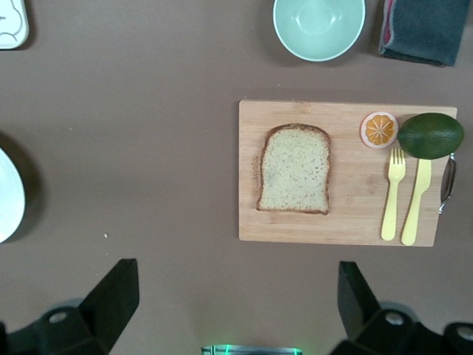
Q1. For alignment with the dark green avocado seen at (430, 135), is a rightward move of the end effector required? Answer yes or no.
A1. Yes

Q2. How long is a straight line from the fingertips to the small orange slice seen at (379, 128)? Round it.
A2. 16 in

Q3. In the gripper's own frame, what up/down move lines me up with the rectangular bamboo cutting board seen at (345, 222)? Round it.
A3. Down: 5 in

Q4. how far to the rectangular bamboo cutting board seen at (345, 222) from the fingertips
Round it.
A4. 17 in

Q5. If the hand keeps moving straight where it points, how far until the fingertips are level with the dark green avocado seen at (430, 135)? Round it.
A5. 12 in

